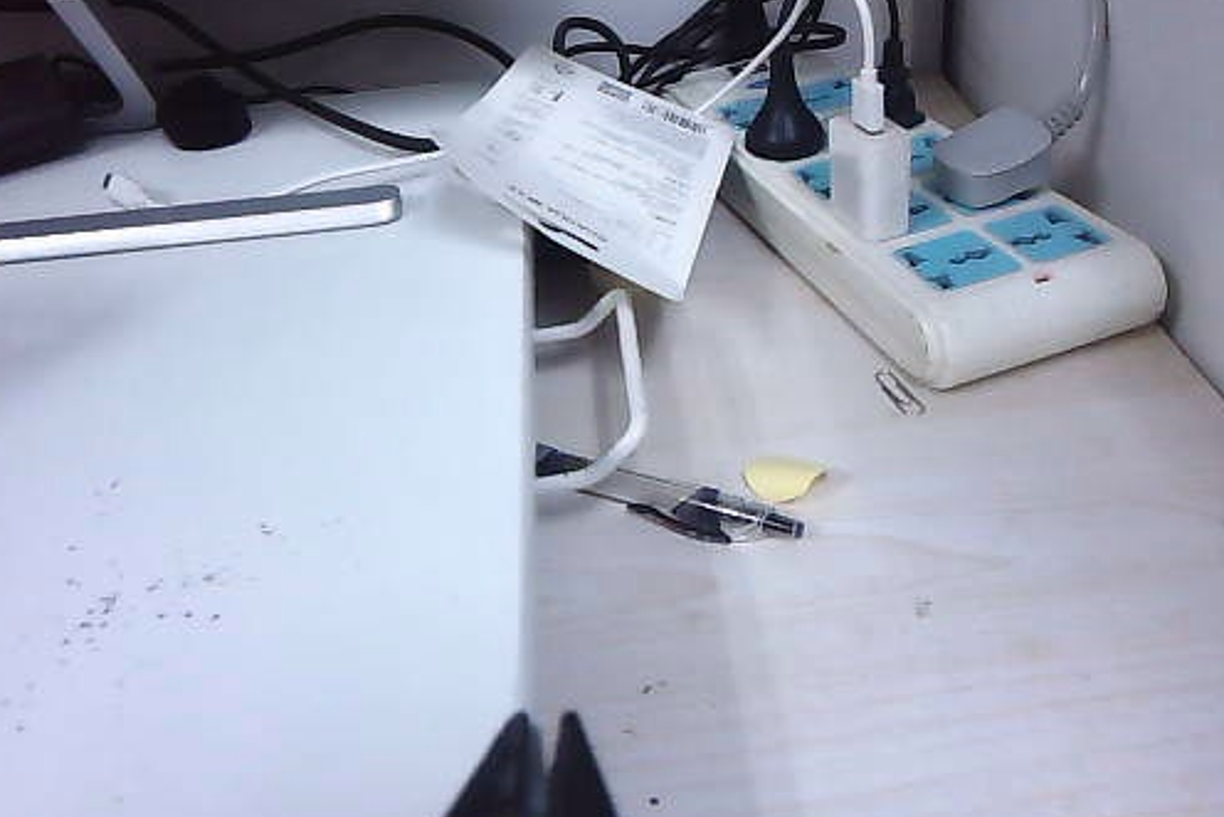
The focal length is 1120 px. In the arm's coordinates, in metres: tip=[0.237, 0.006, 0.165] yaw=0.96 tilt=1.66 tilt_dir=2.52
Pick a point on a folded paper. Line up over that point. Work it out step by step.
Folded paper: at (586, 164)
Going straight down, the gripper lands: below the image
Offset right in the image ≈ -0.031 m
Offset up in the image ≈ 0.354 m
Image right, in the arm's axes = (cos(yaw), sin(yaw)) = (cos(0.96), sin(0.96)) = (0.574, 0.819)
Image up, in the arm's axes = (-sin(yaw), cos(yaw)) = (-0.819, 0.574)
Move = offset right × image right + offset up × image up = -0.031 × (0.574, 0.819) + 0.354 × (-0.819, 0.574) = (-0.308, 0.178) m
Goal = tip + move = (0.237, 0.006) + (-0.308, 0.178) = (-0.071, 0.184) m
Distance to move = √((-0.308)² + 0.178²) = 0.356 m
Already lined up (within 0.02 m)? 0.356 ≥ 0.02, so no
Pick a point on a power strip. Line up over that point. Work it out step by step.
Power strip: at (934, 213)
Going straight down, the gripper lands: below the image
Offset right in the image ≈ 0.107 m
Offset up in the image ≈ 0.352 m
Image right, in the arm's axes = (cos(yaw), sin(yaw)) = (cos(0.96), sin(0.96)) = (0.574, 0.819)
Image up, in the arm's axes = (-sin(yaw), cos(yaw)) = (-0.819, 0.574)
Move = offset right × image right + offset up × image up = 0.107 × (0.574, 0.819) + 0.352 × (-0.819, 0.574) = (-0.227, 0.290) m
Goal = tip + move = (0.237, 0.006) + (-0.227, 0.290) = (0.010, 0.296) m
Distance to move = √((-0.227)² + 0.290²) = 0.368 m
Already lined up (within 0.02 m)? 0.368 ≥ 0.02, so no
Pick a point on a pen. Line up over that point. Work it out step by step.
Pen: at (687, 507)
Going straight down, the gripper lands: below the image
Offset right in the image ≈ 0.003 m
Offset up in the image ≈ 0.223 m
Image right, in the arm's axes = (cos(yaw), sin(yaw)) = (cos(0.96), sin(0.96)) = (0.574, 0.819)
Image up, in the arm's axes = (-sin(yaw), cos(yaw)) = (-0.819, 0.574)
Move = offset right × image right + offset up × image up = 0.003 × (0.574, 0.819) + 0.223 × (-0.819, 0.574) = (-0.181, 0.130) m
Goal = tip + move = (0.237, 0.006) + (-0.181, 0.130) = (0.056, 0.136) m
Distance to move = √((-0.181)² + 0.130²) = 0.223 m
Already lined up (within 0.02 m)? 0.223 ≥ 0.02, so no
